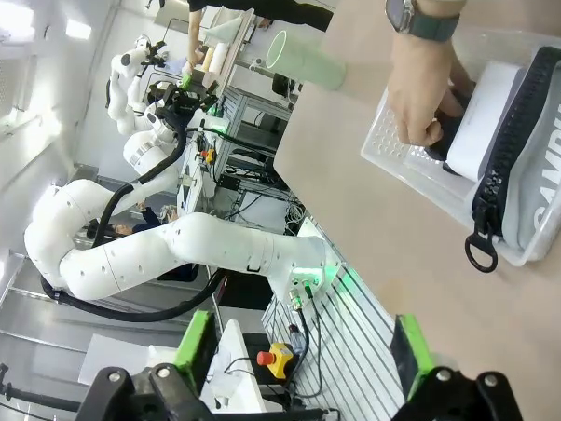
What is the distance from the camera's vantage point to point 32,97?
11.062 feet

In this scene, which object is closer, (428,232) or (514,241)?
(514,241)

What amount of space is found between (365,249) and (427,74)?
378 millimetres

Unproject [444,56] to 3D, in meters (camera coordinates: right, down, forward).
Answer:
(0.150, -0.142, 0.264)

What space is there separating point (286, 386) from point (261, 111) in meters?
1.472

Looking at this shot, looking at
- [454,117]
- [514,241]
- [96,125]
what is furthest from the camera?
[96,125]

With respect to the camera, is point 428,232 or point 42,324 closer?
point 428,232

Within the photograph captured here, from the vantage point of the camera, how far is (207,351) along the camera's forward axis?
0.121 m

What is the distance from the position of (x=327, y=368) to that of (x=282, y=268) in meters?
0.256

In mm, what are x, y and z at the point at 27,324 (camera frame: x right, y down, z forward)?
(-3221, 1432, 3297)

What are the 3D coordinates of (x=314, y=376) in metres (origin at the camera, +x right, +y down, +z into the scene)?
(0.082, 0.397, 0.744)

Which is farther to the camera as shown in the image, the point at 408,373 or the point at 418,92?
the point at 418,92

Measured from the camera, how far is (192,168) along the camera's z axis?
7.213 ft

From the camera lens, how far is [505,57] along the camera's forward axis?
0.326 meters

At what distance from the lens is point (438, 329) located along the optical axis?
0.401m

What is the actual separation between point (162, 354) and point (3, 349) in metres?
3.601

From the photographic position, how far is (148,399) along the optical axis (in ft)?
0.277

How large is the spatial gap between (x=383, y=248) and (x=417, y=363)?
18.48 inches

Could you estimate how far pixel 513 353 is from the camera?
0.920 ft

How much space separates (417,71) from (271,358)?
74.4cm

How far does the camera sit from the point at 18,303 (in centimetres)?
349.5

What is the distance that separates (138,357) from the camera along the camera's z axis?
3.925ft

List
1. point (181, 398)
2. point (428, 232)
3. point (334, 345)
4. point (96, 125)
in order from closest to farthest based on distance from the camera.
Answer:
1. point (181, 398)
2. point (428, 232)
3. point (334, 345)
4. point (96, 125)
